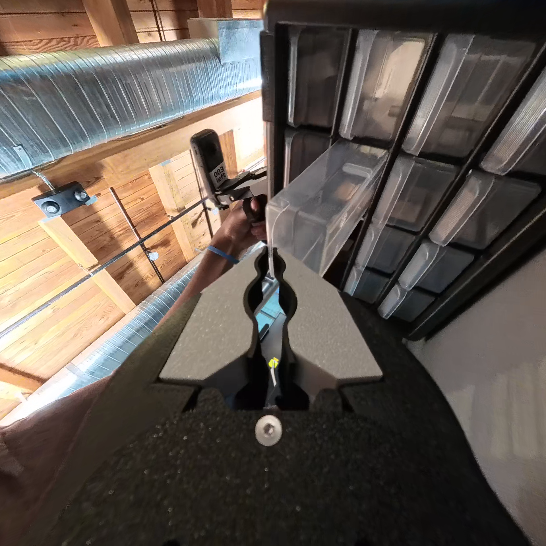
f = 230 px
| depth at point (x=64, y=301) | 261cm |
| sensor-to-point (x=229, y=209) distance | 436cm |
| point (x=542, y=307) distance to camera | 13cm |
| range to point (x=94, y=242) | 261cm |
